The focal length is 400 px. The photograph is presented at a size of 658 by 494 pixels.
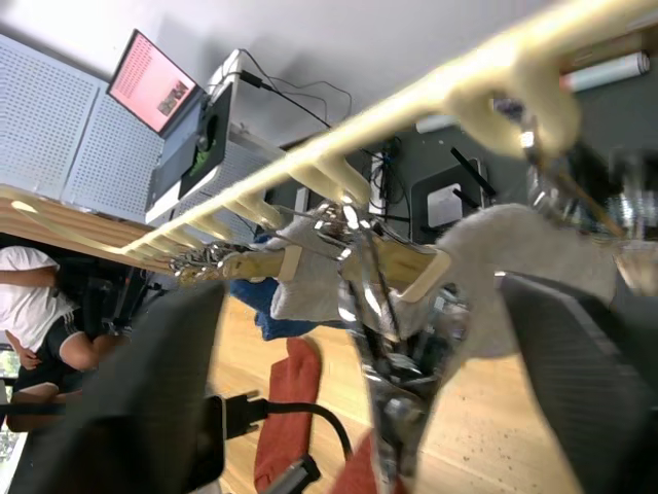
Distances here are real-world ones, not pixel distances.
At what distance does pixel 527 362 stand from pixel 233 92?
3.472ft

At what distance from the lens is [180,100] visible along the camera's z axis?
4.051ft

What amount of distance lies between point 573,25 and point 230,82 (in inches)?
42.32

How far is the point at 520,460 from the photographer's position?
0.296 metres

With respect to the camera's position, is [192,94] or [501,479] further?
[192,94]

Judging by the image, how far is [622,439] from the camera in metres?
0.063

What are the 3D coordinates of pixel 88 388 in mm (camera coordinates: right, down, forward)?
(-41, 25, 67)

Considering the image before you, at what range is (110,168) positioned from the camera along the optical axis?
4.974 ft

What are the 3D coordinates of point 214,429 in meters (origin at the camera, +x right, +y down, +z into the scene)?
(-0.053, 0.086, 0.185)

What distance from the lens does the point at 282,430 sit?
0.470 m

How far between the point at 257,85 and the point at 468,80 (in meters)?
1.048

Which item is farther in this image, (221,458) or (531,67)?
(221,458)

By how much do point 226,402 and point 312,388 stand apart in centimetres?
28.0

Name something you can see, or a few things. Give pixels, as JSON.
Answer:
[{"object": "white shirt", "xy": [30, 310]}, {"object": "clip", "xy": [374, 310]}]

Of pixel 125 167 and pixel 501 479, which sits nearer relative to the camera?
pixel 501 479

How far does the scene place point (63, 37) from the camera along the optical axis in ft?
4.287

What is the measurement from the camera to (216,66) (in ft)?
4.354

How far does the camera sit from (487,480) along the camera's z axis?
0.310m
